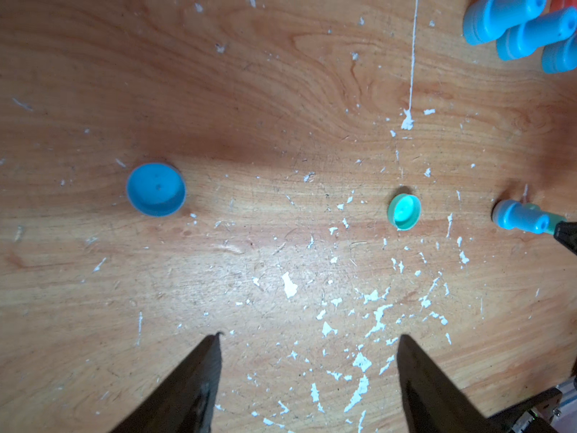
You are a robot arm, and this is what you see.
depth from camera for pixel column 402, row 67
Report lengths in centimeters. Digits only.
15.6
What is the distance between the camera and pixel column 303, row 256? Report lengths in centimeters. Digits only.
17.3
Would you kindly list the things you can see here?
Blue and green plastic pieces, wooden surface, gripper fingers
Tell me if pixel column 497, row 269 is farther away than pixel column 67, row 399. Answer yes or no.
Yes
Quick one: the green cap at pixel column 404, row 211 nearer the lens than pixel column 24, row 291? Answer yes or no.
No
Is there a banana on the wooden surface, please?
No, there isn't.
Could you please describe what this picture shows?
A worn wooden surface seen from above, with small blue and green plastic pieces on it and dark gripper fingers at the bottom edge.
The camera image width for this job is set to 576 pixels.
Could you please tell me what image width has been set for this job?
The image width is set to 576 pixels.
